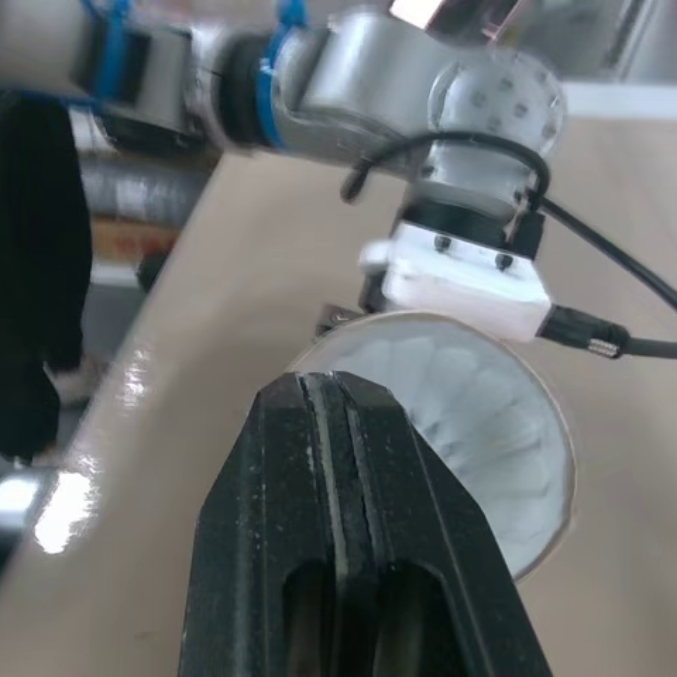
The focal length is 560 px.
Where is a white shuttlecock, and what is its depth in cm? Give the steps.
Pixel: (468, 394)
Edge pixels: (361, 320), (567, 517)
Apparent size = √((567 − 361)² + (517 − 320)²) = 285 px
Real size ≈ 6.7 cm
Distance from the camera = focal length × real size / apparent size = 560 × 6.7 / 285 = 13.2 cm
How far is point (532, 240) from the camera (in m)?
0.225
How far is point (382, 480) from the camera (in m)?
0.064
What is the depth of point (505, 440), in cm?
13.9
